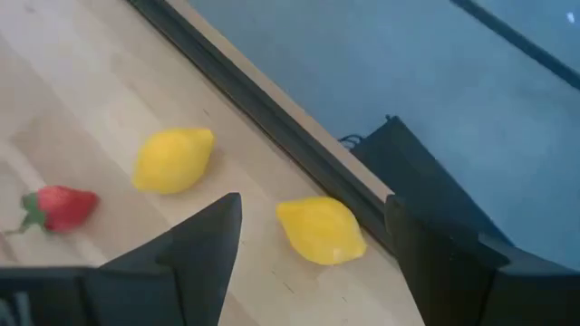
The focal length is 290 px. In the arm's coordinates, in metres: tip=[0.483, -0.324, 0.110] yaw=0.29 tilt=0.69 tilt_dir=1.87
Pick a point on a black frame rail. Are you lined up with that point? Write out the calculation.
Black frame rail: at (272, 118)
Where the gripper would land if it went straight down: (306, 235)
Gap right in the picture: about -0.025 m
Gap up in the picture: about 0.088 m
Picture right, in the arm's axes = (cos(yaw), sin(yaw)) = (cos(0.29), sin(0.29)) = (0.958, 0.286)
Picture up, in the arm's axes = (-sin(yaw), cos(yaw)) = (-0.286, 0.958)
Move = gap right * picture right + gap up * picture up = -0.025 * (0.958, 0.286) + 0.088 * (-0.286, 0.958) = (-0.049, 0.077) m
Target = tip + move = (0.483, -0.324) + (-0.049, 0.077) = (0.434, -0.247) m
Length of the move = sqrt((-0.049)^2 + 0.077^2) = 0.091 m
Lined up (within 0.02 m)? 0.091 >= 0.02, so no
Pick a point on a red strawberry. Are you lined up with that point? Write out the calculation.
Red strawberry: at (56, 206)
Where the gripper would land if it went straight down: (306, 235)
Gap right in the picture: about -0.167 m
Gap up in the picture: about 0.017 m
Picture right, in the arm's axes = (cos(yaw), sin(yaw)) = (cos(0.29), sin(0.29)) = (0.958, 0.286)
Picture up, in the arm's axes = (-sin(yaw), cos(yaw)) = (-0.286, 0.958)
Move = gap right * picture right + gap up * picture up = -0.167 * (0.958, 0.286) + 0.017 * (-0.286, 0.958) = (-0.165, -0.031) m
Target = tip + move = (0.483, -0.324) + (-0.165, -0.031) = (0.318, -0.355) m
Length of the move = sqrt((-0.165)^2 + (-0.031)^2) = 0.168 m
Lined up (within 0.02 m)? 0.168 >= 0.02, so no
